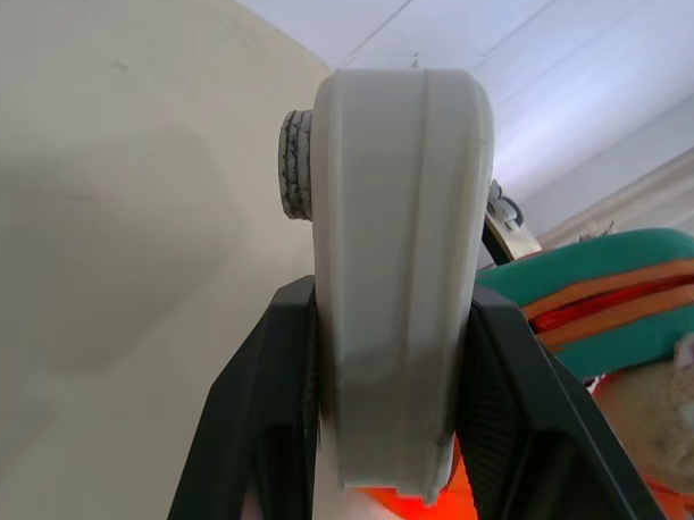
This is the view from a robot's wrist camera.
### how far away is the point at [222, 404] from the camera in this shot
2.5in

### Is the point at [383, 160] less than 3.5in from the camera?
yes

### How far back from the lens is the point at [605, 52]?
35.1in

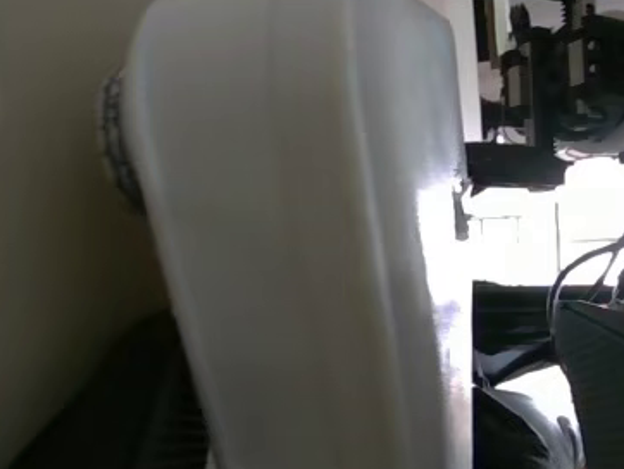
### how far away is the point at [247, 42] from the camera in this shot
2.6in

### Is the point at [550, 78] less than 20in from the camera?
yes

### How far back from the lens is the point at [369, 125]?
2.5in

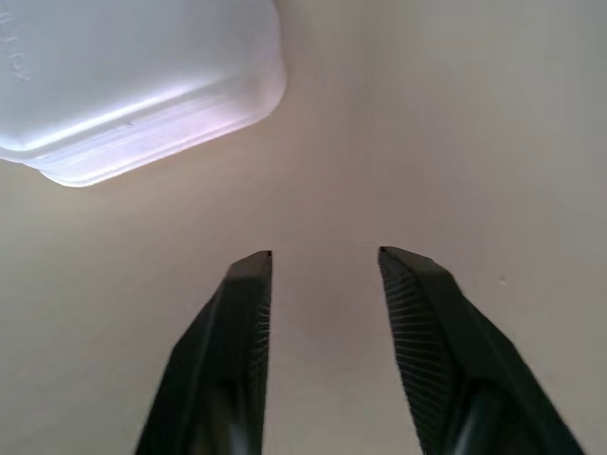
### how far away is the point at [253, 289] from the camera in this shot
2.8in

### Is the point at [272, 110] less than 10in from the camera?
yes

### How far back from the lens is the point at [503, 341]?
2.5in

